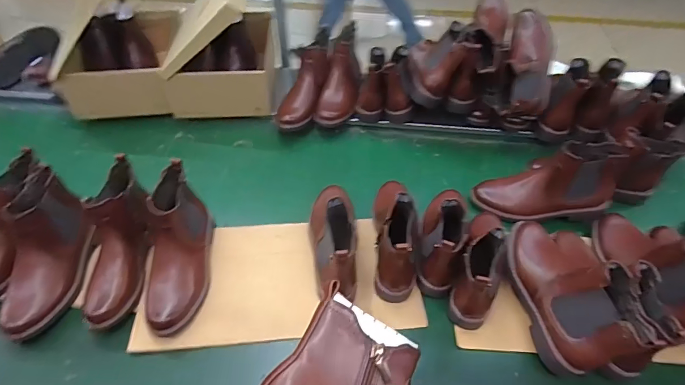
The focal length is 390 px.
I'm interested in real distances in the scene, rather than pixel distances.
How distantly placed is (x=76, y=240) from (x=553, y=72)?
115.8 centimetres

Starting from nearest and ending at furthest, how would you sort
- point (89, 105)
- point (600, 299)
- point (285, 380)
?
1. point (285, 380)
2. point (600, 299)
3. point (89, 105)

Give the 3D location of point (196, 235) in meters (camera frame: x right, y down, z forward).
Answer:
(-0.276, 0.082, 0.740)

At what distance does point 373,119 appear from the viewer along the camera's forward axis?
1033 mm

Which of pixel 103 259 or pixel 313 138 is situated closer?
pixel 103 259

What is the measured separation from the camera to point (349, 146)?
102.1cm

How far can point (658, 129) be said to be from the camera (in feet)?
2.74

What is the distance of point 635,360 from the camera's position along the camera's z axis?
0.59 metres

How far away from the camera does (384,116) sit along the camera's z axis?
102.2cm

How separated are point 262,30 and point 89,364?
3.233ft

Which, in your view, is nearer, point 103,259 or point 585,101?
point 103,259

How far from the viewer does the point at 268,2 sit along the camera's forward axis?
1.19 meters

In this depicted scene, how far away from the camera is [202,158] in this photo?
0.99 m

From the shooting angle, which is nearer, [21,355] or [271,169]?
[21,355]

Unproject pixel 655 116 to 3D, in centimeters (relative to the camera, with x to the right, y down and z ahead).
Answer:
(69.9, -17.0, 87.5)

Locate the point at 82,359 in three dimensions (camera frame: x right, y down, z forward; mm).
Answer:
(-449, 289, 676)

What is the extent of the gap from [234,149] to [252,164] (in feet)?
0.27

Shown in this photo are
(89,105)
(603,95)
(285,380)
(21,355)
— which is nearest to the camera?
(285,380)

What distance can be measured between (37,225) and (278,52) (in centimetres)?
86.8

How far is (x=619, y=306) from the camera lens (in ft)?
1.95

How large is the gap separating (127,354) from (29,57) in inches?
44.86

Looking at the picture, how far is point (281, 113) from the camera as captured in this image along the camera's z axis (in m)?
1.02

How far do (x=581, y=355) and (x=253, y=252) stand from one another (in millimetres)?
584
